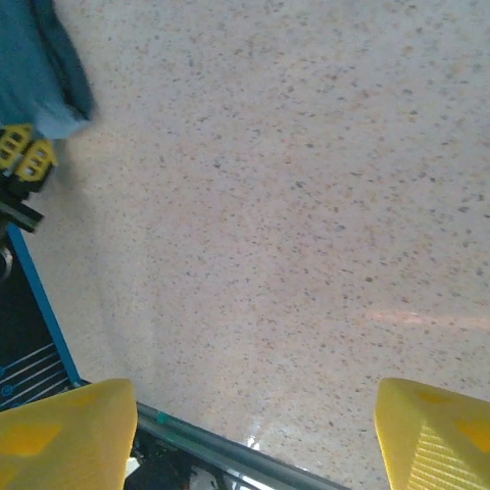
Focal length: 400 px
(1) Up or down, and how much, to bring the fingers in line with the blue-grey t-shirt at (3,61) in the wrist camera picture? No need to be exact. Answer in a sentence.
Solution: For the arm to point straight at the blue-grey t-shirt at (3,61), its up/down shift in the gripper's own frame is 66mm up.
(2) How far is the blue-grey t-shirt at (3,61) in front of your fingers, counting only the gripper's forward direction? No need to be exact. Answer in a sentence.
Solution: Counting only the direction the gripper points, the blue-grey t-shirt at (3,61) is ahead of the jaw tips by 363mm.
(3) The blue-grey t-shirt at (3,61) — left of the gripper or not? True or false?
Solution: true
